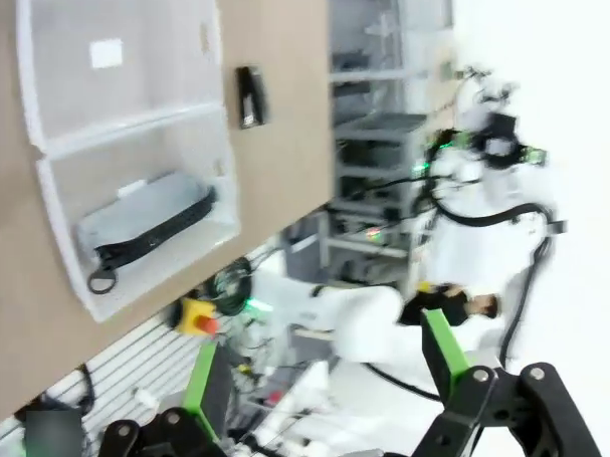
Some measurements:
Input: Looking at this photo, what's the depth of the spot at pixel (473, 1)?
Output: Depth: 309.4 centimeters.
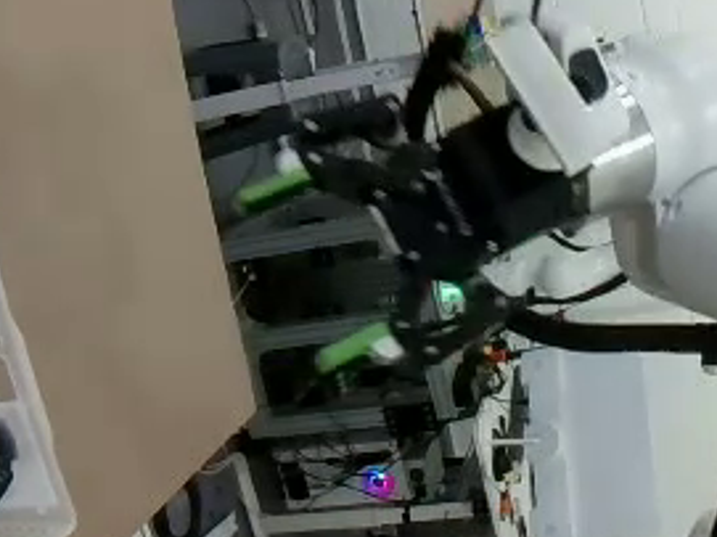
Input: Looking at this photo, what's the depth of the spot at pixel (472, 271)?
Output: Depth: 49.9 centimeters.
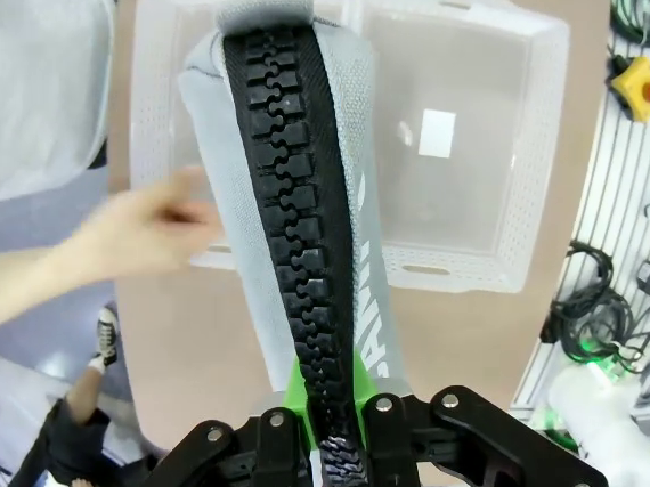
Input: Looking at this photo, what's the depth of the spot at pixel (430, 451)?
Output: Depth: 10.7 centimeters.
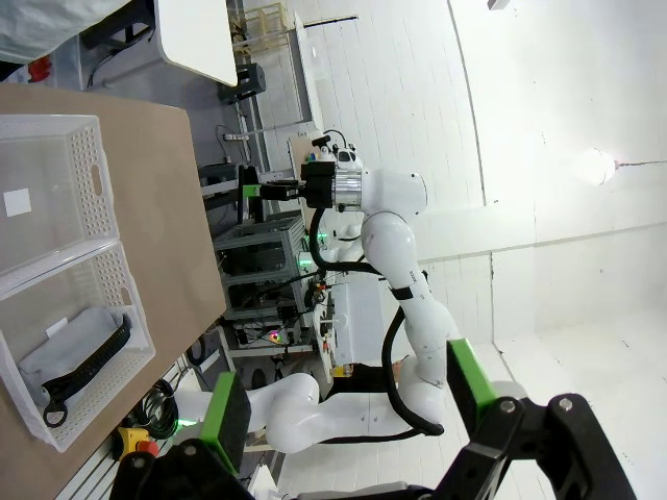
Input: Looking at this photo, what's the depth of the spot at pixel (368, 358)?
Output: Depth: 255.3 centimeters.
